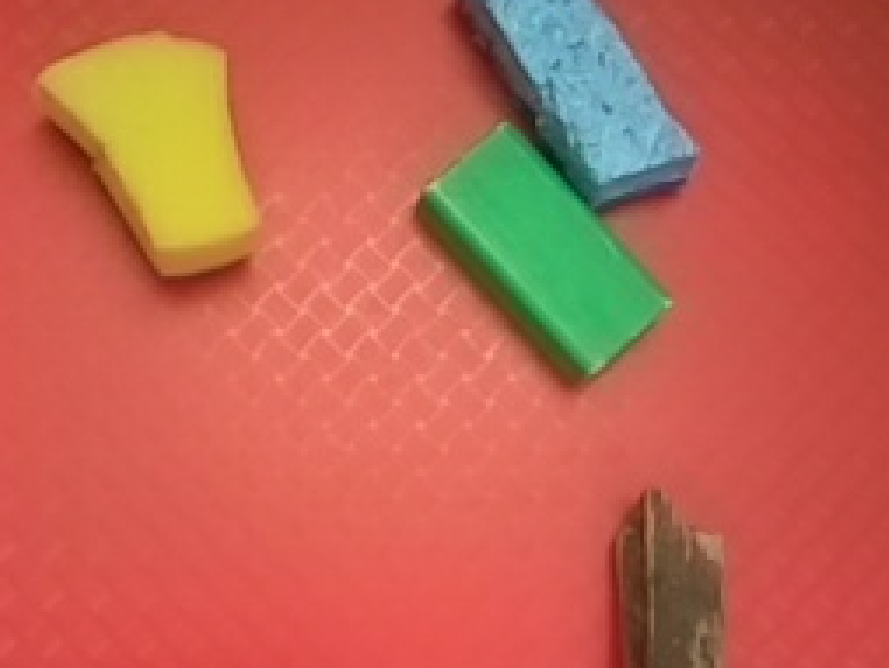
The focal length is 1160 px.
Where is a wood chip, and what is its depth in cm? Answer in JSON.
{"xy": [673, 634], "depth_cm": 26.9}
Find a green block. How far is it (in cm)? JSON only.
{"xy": [544, 250], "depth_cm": 27.8}
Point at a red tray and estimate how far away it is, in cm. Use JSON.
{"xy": [278, 568], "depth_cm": 28.4}
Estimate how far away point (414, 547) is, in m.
0.285
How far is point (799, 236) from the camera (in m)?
0.296
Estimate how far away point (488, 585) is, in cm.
28.5
